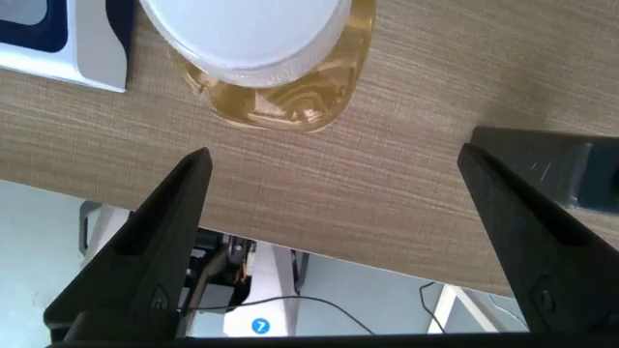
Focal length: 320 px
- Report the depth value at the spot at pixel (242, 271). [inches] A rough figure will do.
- Around 35 in
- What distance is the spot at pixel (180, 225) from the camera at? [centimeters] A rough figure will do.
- Around 10 cm
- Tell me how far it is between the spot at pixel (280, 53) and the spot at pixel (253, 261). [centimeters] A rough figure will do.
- Around 85 cm
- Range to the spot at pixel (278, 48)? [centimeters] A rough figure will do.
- Around 8 cm
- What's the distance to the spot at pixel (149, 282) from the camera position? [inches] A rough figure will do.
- Around 3 in
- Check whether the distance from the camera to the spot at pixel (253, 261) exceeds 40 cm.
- Yep
